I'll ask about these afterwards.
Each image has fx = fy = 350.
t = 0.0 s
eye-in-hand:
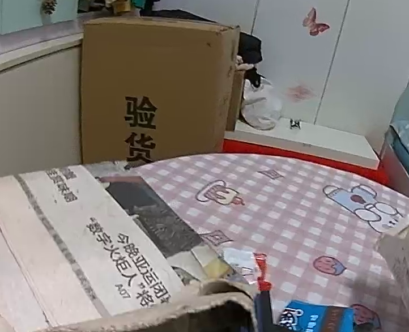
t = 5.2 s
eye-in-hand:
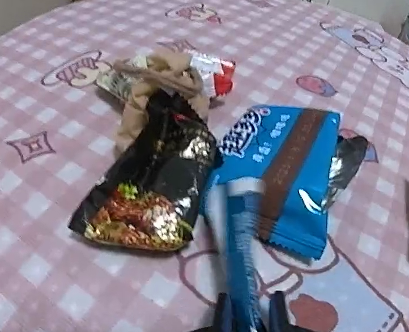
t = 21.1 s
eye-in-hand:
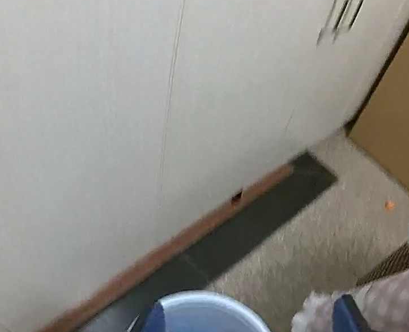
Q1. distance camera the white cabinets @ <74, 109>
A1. 37.5 cm.

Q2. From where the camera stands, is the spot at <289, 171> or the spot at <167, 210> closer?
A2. The spot at <167, 210>.

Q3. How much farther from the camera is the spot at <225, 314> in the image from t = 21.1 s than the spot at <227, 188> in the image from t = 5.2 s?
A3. 39.2 cm.

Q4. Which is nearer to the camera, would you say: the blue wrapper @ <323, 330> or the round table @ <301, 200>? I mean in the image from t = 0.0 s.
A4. The blue wrapper.

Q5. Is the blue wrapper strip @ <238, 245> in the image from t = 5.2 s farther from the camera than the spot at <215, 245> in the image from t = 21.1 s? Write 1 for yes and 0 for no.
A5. 0

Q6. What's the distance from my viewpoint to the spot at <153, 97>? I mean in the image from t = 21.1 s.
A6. 45.9 cm.

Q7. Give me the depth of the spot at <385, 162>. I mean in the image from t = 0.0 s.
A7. 157.7 cm.

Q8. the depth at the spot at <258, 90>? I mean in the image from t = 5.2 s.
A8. 23.9 cm.

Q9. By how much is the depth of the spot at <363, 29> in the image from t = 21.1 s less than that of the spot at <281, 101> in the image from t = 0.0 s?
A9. 93.5 cm.

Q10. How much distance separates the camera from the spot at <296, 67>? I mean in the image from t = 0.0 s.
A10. 160.0 cm.

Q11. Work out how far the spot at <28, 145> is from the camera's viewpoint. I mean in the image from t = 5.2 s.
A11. 18.1 cm.

